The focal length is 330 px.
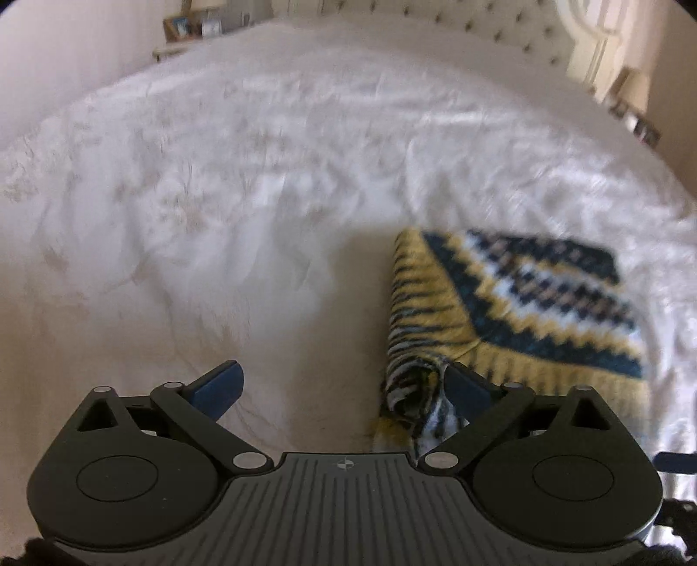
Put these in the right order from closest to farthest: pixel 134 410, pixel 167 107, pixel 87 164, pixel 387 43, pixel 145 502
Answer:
pixel 145 502, pixel 134 410, pixel 87 164, pixel 167 107, pixel 387 43

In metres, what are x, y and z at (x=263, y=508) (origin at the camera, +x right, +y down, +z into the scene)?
(-0.015, 0.039, 0.047)

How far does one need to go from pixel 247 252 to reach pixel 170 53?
164.3 centimetres

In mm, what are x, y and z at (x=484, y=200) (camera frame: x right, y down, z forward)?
(158, -100, 333)

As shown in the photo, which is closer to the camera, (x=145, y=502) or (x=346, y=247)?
(x=145, y=502)

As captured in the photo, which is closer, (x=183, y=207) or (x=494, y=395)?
(x=494, y=395)

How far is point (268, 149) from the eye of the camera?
1.124ft

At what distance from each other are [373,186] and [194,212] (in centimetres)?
17.9

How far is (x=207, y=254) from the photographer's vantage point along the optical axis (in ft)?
0.797

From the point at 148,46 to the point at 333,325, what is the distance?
175.8 centimetres

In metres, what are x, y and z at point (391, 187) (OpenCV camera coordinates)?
(0.049, -0.106, 0.324)

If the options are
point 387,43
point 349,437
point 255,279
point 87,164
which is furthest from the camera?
point 387,43

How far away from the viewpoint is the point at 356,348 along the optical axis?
0.689 feet

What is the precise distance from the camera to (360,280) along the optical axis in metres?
0.246

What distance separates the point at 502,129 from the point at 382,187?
355 millimetres

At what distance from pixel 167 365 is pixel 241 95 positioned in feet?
1.501

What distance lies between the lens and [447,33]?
100.9 cm

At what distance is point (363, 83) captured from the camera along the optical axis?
532mm

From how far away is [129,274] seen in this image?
0.720 ft

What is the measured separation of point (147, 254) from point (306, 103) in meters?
0.346

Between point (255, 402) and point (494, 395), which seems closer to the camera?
point (494, 395)

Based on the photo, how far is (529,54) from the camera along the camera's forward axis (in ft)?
3.534

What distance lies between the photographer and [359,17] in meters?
1.061
